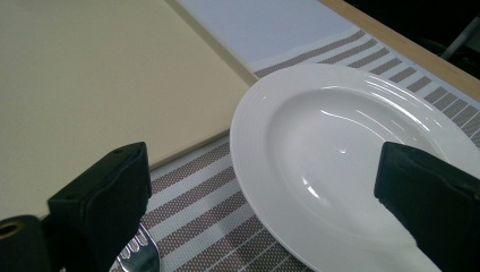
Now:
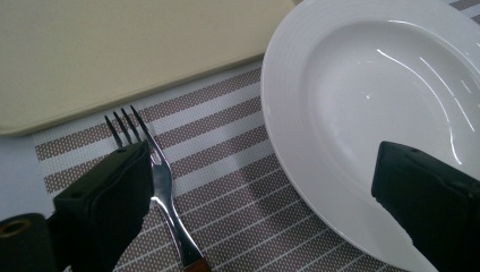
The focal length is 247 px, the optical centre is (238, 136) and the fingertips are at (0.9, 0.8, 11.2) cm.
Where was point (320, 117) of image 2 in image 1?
[290, 173]
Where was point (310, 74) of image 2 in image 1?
[273, 138]
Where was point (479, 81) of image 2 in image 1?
[407, 119]
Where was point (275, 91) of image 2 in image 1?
[244, 155]
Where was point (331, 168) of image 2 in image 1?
[309, 216]
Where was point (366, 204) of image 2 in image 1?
[349, 245]
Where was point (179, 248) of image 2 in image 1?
out of view
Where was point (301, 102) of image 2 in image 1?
[269, 162]
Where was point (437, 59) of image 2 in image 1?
[371, 109]
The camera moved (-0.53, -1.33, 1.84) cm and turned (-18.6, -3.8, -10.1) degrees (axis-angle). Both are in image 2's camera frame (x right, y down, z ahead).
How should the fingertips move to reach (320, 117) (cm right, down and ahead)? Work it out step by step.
Same point in image 1: (290, 173)
Lens distortion: small
Without the rotation = (290, 173) rotated by (18.6, 3.8, 10.1) degrees = (307, 103)
Parallax in y = 103 - 117 = -14 px
Pixels from centre = 103 - 136 = -33 px
Depth = (focal length * move down - pixels from centre * move ahead) / parallax = (247 * (-1.33) - (-33) * 1.84) / (-14) = (-328.51 - (-60.72)) / (-14) = -267.79 / (-14) = 19.1 cm
Right of the camera = (x - centre x) * depth / focal length = (320 - 238) * 19.1 / 247 = 6.3 cm
Down from the camera = (y - centre y) * depth / focal length = (117 - 136) * 19.1 / 247 = -1.5 cm
From the fingertips = (right, down, depth) - fingertips = (6.3, -1.5, 19.1) - (0.9, 0.8, 11.2) = (5.4, -2.3, 7.9) cm
Between the fingers? no
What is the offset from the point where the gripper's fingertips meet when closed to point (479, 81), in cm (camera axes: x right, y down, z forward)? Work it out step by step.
Same point in image 1: (407, 119)
Lens distortion: small
Without the rotation = (407, 119) rotated by (18.6, 3.8, 10.1) degrees = (451, 67)
Parallax in x = 451 - 479 = -28 px
Pixels from centre = 451 - 238 = 213 px
Depth = (focal length * move right - pixels from centre * move ahead) / parallax = (247 * (-0.53) - 213 * 1.84) / (-28) = (-130.91 - 391.92) / (-28) = -522.83 / (-28) = 18.7 cm
Right of the camera ~ 18.4 cm
Down from the camera ~ -4.3 cm
From the fingertips = (right, down, depth) - fingertips = (18.4, -4.3, 18.7) - (0.9, 0.8, 11.2) = (17.5, -5.1, 7.5) cm
Between the fingers? no
